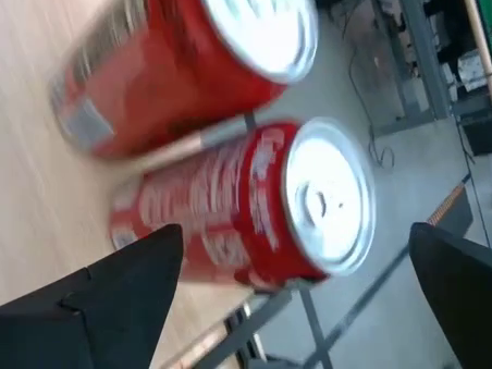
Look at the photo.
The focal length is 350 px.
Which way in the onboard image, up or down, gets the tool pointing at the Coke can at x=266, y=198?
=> up
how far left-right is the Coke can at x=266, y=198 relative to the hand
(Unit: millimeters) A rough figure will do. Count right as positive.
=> -11
